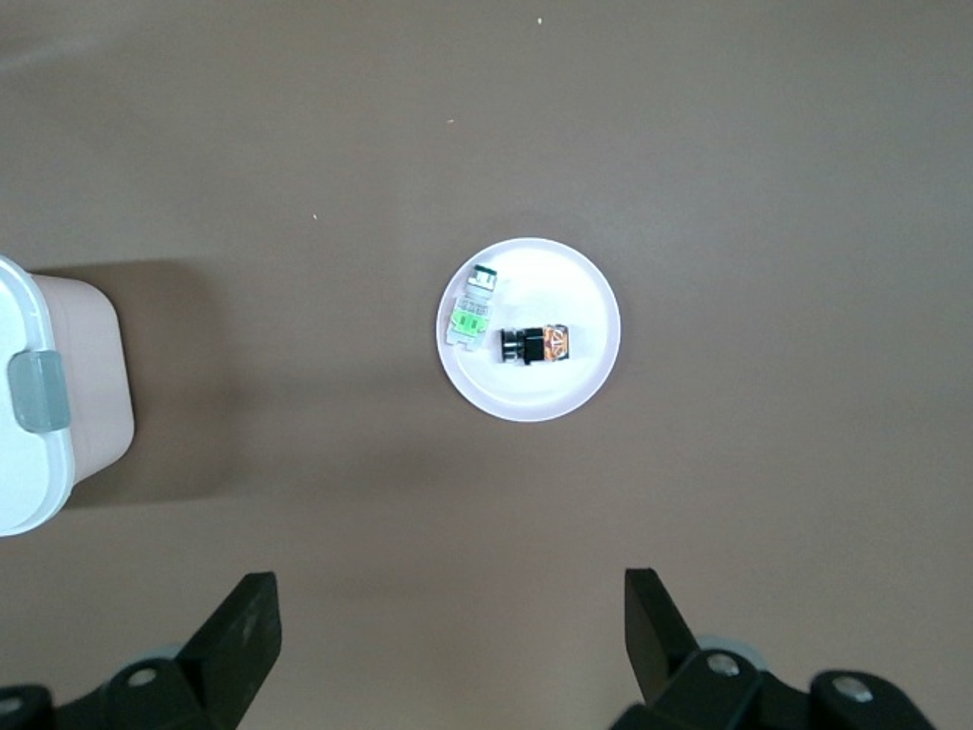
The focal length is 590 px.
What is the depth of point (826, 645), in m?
0.642
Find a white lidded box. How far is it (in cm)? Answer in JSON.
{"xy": [46, 396], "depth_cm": 46.6}
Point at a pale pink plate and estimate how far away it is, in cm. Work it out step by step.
Pixel: (532, 402)
Edge pixels: (437, 330), (621, 330)
Apparent size = 621 - 437 = 184 px
Real size: about 18.5 cm
Depth = focal length * real size / apparent size = 590 * 18.5 / 184 = 59.3 cm
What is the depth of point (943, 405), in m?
0.608
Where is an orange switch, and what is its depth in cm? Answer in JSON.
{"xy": [535, 345], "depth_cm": 58.7}
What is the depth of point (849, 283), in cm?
59.5
